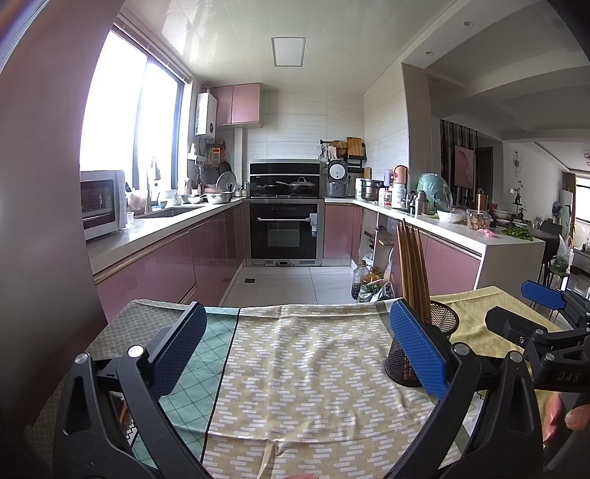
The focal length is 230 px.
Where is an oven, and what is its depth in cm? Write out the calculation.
Pixel: (283, 231)
Opposite edges: (245, 232), (323, 232)
Apparent span = 323 − 245 = 78 px
Physical span ≈ 89.0 cm
Distance from the camera = focal length × physical span ÷ apparent span = 230 × 89.0 ÷ 78 = 262.4 cm
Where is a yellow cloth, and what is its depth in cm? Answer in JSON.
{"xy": [472, 306], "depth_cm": 39.9}
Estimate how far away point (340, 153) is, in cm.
284.4
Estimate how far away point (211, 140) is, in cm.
258.5
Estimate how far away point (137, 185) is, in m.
1.460
